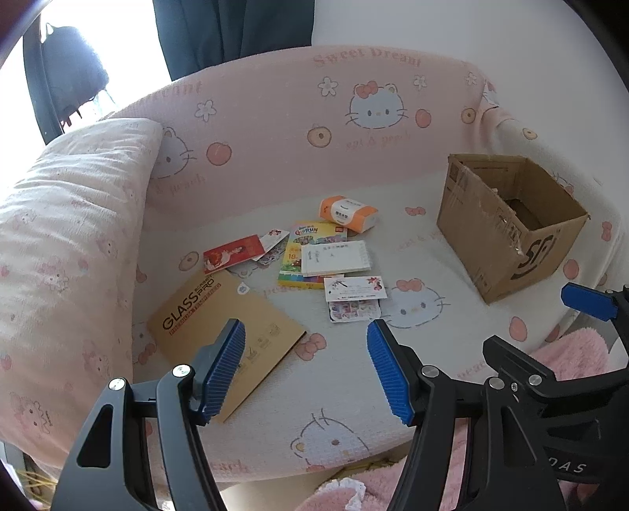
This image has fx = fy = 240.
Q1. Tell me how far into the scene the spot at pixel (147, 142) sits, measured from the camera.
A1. Around 388 millimeters.

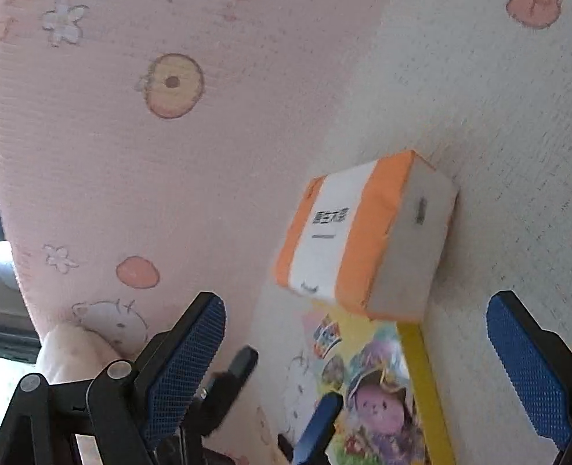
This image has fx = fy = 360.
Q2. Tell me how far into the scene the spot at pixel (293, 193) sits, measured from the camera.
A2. Around 390 millimeters.

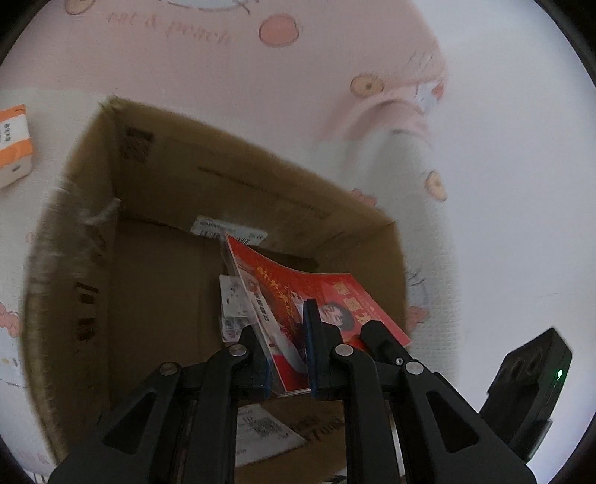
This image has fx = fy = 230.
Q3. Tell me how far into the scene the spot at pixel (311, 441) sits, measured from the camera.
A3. Around 137 millimeters.

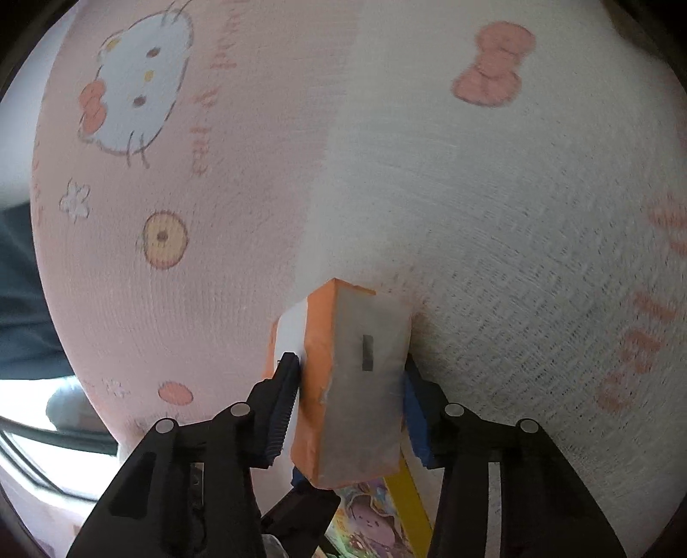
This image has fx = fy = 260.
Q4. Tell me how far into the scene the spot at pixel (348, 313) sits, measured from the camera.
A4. Around 104 millimeters.

